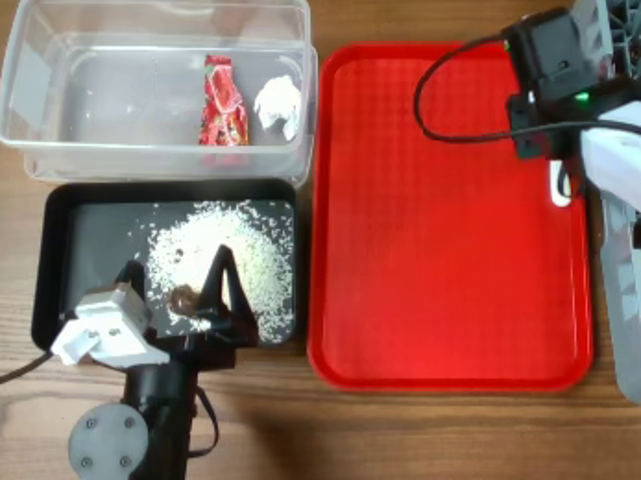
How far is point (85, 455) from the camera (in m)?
0.586
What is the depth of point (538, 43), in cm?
70.8
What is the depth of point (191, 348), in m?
0.672
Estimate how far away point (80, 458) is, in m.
0.585
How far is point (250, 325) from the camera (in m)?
0.719
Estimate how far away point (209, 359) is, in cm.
70.0
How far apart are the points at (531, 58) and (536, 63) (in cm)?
1.0
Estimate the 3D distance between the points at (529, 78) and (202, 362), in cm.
37.2
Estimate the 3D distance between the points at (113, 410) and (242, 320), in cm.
14.9
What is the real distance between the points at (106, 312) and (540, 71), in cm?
42.7
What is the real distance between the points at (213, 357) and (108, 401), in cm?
10.9
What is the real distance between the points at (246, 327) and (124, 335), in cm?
9.9
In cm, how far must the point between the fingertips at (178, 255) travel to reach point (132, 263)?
4.7
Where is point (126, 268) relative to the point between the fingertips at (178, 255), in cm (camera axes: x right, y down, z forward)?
-4.7, 1.2, 0.2
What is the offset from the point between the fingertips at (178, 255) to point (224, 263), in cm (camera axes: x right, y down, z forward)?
4.8, 0.6, -3.0
